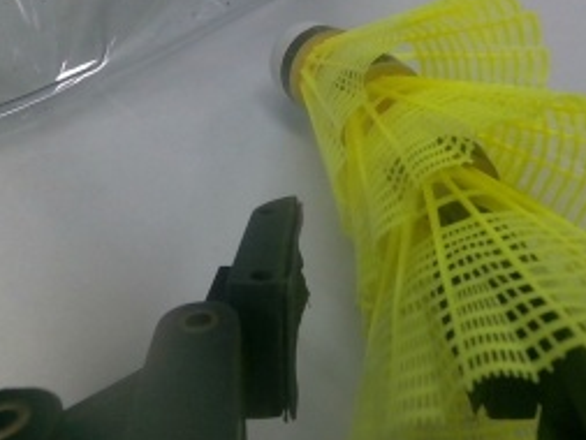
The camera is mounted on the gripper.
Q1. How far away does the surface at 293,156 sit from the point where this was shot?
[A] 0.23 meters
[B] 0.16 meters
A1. [B]

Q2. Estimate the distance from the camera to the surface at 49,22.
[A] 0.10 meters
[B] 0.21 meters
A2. [B]

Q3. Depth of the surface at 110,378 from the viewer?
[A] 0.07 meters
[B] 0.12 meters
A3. [B]

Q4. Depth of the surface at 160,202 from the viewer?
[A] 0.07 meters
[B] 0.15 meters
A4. [B]

